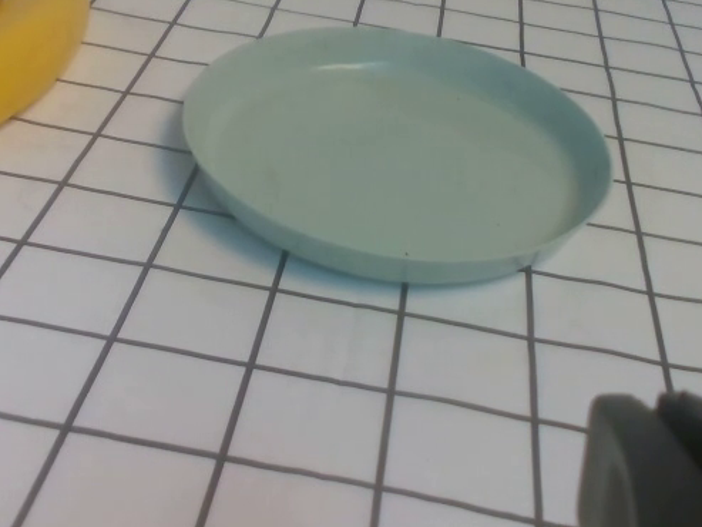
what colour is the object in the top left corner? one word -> yellow
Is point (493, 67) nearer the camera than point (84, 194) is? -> no
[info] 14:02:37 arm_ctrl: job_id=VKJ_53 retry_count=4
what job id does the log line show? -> VKJ_53
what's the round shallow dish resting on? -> a surface with a grid pattern
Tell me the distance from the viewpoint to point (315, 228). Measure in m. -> ~0.362 m
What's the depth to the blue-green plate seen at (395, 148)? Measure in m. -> ~0.413 m
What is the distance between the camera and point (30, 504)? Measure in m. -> ~0.249 m
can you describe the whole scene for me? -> a pale blue-green plate with a raised rim sits empty on a white surface with a dark grid of lines. part of a smooth yellow object shows in the top left corner, and a dark gripper finger pokes in at the bottom right.
